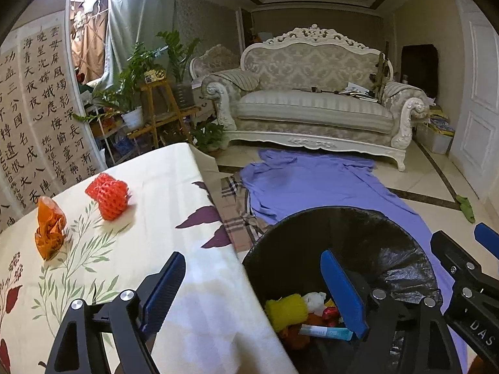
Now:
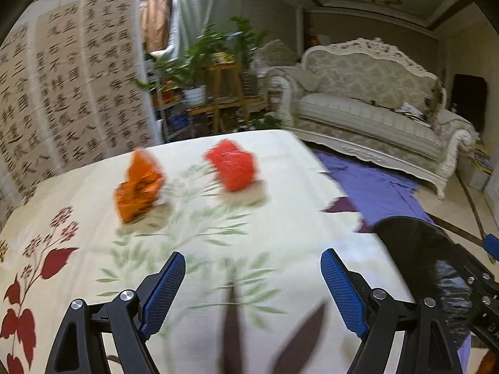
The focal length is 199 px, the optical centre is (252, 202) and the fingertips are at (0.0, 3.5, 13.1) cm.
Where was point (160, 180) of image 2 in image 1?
[59, 221]
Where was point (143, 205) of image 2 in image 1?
[54, 243]
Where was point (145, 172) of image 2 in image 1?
[49, 217]
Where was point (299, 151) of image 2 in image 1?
[181, 164]
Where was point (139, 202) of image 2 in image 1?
[51, 242]
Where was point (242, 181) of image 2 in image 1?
[114, 210]
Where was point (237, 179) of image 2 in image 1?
[108, 209]
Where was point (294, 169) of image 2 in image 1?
[168, 186]
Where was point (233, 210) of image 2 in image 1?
[107, 238]
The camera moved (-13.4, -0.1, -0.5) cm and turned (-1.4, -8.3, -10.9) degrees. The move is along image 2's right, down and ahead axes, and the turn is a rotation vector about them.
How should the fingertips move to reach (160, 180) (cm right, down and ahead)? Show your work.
Match in image 1: (59, 221)
Lens distortion: too large to triangulate
Depth by eye ≈ 22.1 cm
Right of the camera ≈ -11.1 cm
Down from the camera ≈ -2.6 cm
Offset = (right, down, depth) - fingertips = (-11.1, -2.6, 22.1) - (0.0, 3.5, 13.1) = (-11.1, -6.1, 9.0) cm
Is that point where the fingertips would close? no
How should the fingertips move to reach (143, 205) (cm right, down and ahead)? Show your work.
Match in image 1: (54, 243)
Lens distortion: too large to triangulate
Depth by eye ≈ 21.9 cm
Right of the camera ≈ -13.4 cm
Down from the camera ≈ 0.4 cm
Offset = (right, down, depth) - fingertips = (-13.4, 0.4, 21.9) - (0.0, 3.5, 13.1) = (-13.4, -3.1, 8.8) cm
Is that point where the fingertips would close? no
